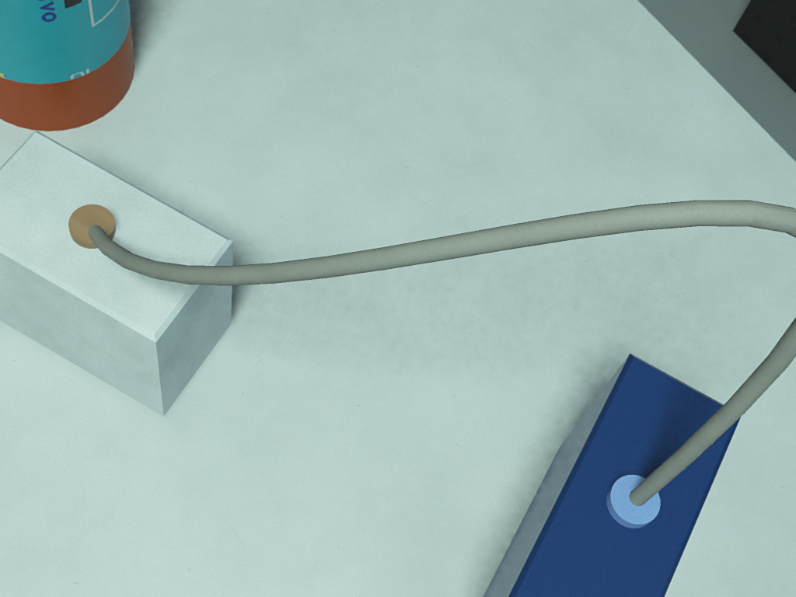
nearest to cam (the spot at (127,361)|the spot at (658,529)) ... spot at (658,529)
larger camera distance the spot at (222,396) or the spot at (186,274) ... spot at (222,396)
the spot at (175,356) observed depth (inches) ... 20
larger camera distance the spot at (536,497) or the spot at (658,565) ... spot at (536,497)
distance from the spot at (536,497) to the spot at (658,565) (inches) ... 4
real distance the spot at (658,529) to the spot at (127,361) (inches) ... 9
